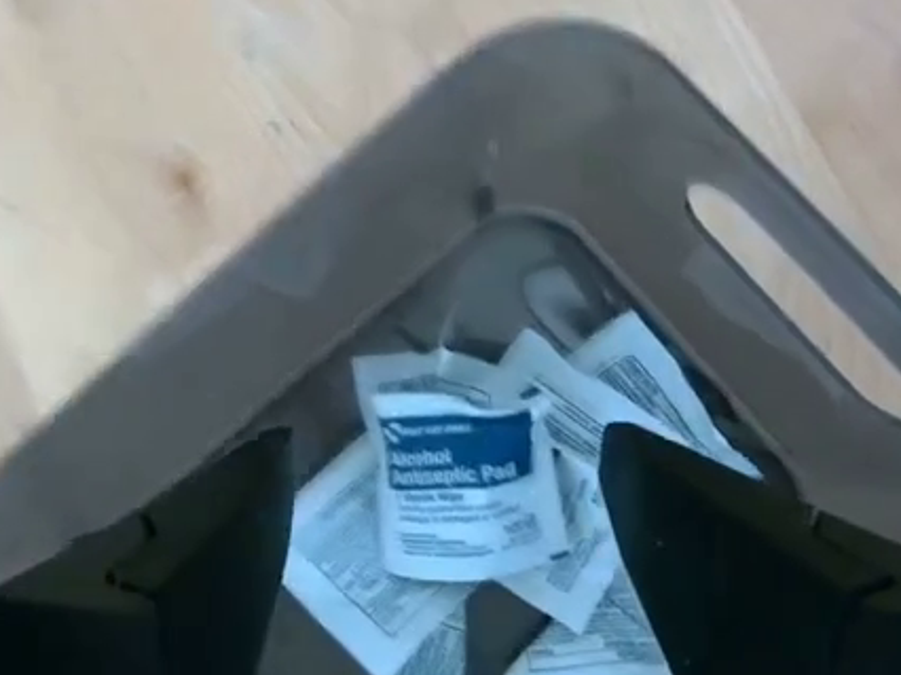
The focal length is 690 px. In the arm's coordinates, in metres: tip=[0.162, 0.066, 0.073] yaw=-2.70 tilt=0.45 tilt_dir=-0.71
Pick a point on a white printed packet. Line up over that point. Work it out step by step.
White printed packet: at (468, 487)
Spot straight below the gripper: (473, 419)
Error right in the image ≈ -0.002 m
Error up in the image ≈ -0.017 m
Image right, in the arm's axes = (cos(yaw), sin(yaw)) = (cos(-2.70), sin(-2.70)) = (-0.904, -0.427)
Image up, in the arm's axes = (-sin(yaw), cos(yaw)) = (0.427, -0.904)
Move = error right × image right + error up × image up = -0.002 × (-0.904, -0.427) + (-0.017) × (0.427, -0.904) = (-0.005, 0.016) m
New position = tip + move = (0.162, 0.066) + (-0.005, 0.016) = (0.157, 0.082) m
Length of the move = √((-0.005)² + 0.016²) = 0.017 m
Lined up already (within 0.02 m)? 0.017 < 0.02, so yes
